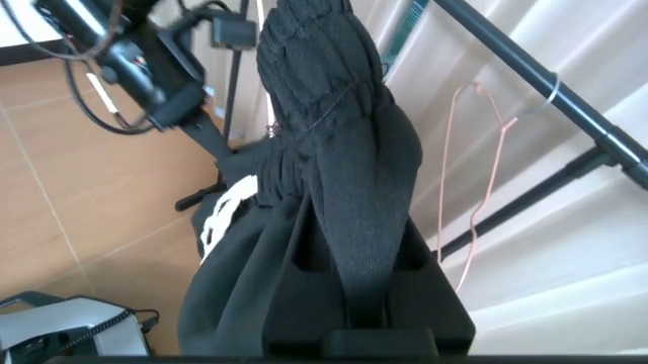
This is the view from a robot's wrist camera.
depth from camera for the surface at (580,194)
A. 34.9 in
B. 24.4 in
B. 24.4 in
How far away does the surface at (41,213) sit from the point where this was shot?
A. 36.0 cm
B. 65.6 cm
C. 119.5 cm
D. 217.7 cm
C. 119.5 cm
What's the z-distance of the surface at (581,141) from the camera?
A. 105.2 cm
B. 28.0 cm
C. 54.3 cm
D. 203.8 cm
C. 54.3 cm
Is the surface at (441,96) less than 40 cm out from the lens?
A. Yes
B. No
B. No
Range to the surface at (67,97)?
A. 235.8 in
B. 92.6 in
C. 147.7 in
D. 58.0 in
D. 58.0 in
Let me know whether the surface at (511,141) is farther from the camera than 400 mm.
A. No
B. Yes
B. Yes
